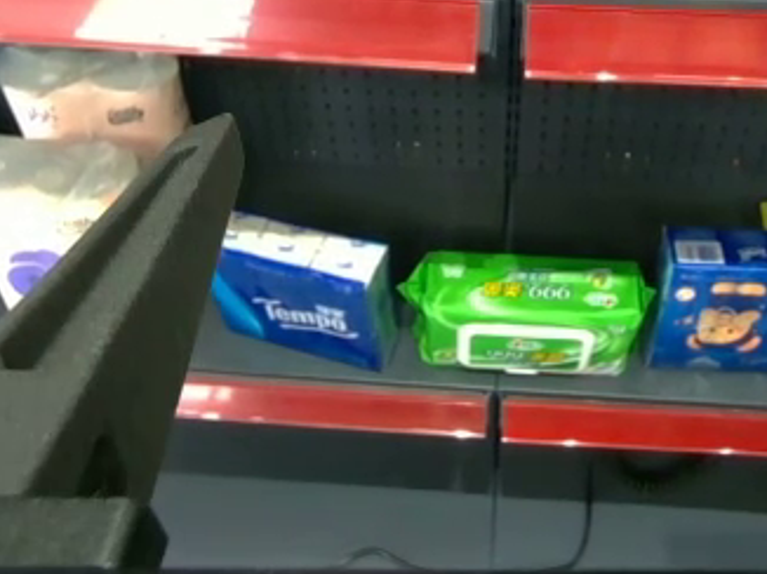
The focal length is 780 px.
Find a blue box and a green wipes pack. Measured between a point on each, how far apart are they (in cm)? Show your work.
Blue box: at (758, 292), depth ≈ 62.6 cm
Green wipes pack: at (523, 314), depth ≈ 62.3 cm
Offset in the image plane ≈ 19.0 cm
Depth offset = 62.6 - 62.3 = 0.3 cm
Distance = √(offset in the image plane² + depth offset²) = √(19.0² + 0.3²) = 19.0 cm
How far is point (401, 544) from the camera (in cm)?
92.5
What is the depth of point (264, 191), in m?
0.830
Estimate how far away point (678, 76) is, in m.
0.406
